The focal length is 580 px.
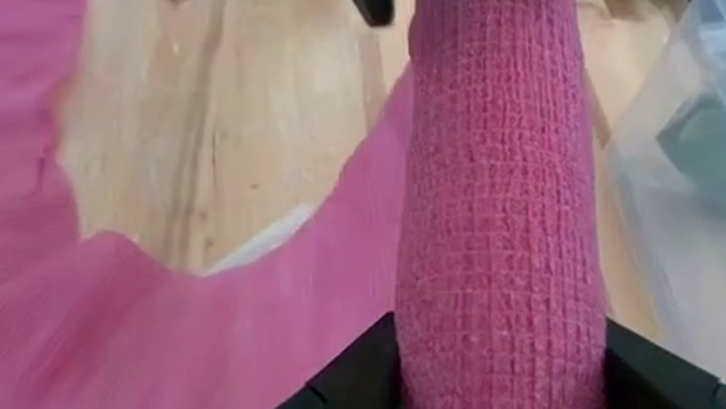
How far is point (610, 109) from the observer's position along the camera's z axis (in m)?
0.408

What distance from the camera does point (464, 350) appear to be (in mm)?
78

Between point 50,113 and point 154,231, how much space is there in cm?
9.5

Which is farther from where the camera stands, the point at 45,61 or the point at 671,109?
the point at 45,61

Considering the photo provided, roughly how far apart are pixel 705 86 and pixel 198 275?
10.79 inches

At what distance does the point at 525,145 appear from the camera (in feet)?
0.293

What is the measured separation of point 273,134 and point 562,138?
10.63 inches

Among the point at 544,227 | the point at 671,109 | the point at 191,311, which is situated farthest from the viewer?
the point at 671,109

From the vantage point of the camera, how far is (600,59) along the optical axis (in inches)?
17.37

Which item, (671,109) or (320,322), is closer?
(320,322)

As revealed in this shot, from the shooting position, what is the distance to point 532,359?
0.075 meters

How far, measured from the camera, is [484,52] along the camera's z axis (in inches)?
3.83

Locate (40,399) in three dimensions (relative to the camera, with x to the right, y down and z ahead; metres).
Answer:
(-0.131, 0.080, 0.247)

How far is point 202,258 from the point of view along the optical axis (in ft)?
0.963

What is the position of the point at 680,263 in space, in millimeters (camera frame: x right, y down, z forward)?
(180, 33, 304)

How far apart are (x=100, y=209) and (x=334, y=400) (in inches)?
10.46

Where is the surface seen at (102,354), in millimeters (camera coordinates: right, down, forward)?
(-112, 66, 260)

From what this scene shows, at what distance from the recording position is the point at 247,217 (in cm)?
31.1

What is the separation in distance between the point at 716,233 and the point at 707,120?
0.059m

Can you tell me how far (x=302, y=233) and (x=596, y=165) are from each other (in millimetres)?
204

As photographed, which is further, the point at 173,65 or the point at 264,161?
the point at 173,65

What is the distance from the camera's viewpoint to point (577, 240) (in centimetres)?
8.5

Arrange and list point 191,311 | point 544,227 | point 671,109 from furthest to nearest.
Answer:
1. point 671,109
2. point 191,311
3. point 544,227
